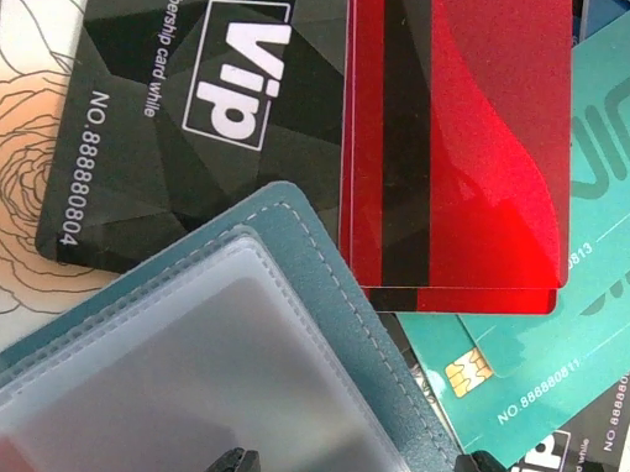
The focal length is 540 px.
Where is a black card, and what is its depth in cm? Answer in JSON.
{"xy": [200, 118], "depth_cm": 9.8}
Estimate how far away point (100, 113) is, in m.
0.09
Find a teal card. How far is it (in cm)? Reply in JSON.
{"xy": [507, 410], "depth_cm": 12.6}
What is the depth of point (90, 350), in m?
0.09
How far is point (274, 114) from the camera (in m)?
0.10
